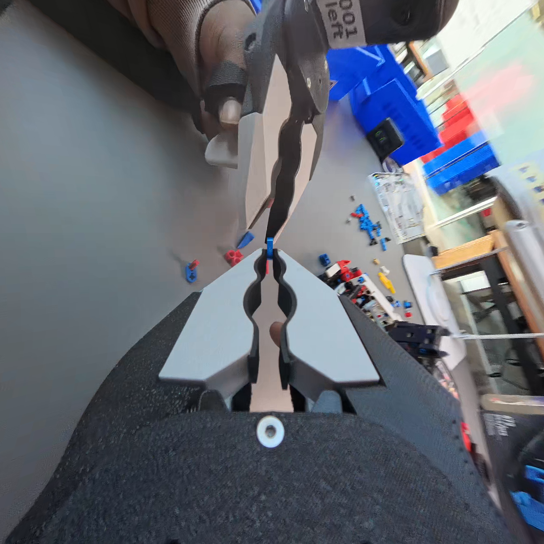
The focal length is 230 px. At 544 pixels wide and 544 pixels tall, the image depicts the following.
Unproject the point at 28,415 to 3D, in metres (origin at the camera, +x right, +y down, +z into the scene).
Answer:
(-0.114, 0.067, 0.107)

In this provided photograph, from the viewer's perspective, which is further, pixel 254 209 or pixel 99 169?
pixel 99 169

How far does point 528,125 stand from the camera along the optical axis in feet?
10.85

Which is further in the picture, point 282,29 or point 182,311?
point 282,29

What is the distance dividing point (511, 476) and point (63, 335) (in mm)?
633

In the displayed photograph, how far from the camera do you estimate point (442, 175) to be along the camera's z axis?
13.853 ft

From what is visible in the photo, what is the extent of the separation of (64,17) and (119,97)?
6.3 cm

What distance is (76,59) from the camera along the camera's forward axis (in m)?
0.18

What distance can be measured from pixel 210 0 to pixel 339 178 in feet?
0.95

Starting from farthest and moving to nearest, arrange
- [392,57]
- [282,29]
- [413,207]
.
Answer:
[392,57]
[413,207]
[282,29]

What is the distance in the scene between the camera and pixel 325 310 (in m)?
0.09

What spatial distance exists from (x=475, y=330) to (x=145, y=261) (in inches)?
166.34

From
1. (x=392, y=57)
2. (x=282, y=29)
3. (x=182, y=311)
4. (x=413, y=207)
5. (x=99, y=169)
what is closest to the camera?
(x=182, y=311)

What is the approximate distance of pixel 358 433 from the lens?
0.162ft

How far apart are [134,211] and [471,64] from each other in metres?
6.03

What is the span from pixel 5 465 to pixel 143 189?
16.9cm

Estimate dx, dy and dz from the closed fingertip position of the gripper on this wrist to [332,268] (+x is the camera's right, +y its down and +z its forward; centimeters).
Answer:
(6.6, 1.0, 9.8)

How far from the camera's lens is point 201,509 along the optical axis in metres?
0.04

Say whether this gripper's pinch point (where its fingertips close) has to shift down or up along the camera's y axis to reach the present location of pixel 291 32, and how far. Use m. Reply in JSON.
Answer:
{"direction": "up", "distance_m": 0.129}

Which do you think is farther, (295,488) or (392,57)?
(392,57)

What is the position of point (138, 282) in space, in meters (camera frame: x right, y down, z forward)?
(-0.090, 0.007, 0.155)

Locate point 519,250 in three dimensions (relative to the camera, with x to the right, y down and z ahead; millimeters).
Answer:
(382, -33, 352)

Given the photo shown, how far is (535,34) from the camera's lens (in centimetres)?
328.5

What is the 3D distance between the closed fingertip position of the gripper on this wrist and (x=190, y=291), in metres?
0.07

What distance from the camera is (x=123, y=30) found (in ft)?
0.64

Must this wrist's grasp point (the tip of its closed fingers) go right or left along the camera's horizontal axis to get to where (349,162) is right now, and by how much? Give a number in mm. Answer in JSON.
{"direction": "right", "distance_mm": 156}

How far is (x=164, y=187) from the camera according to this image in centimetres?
19.0
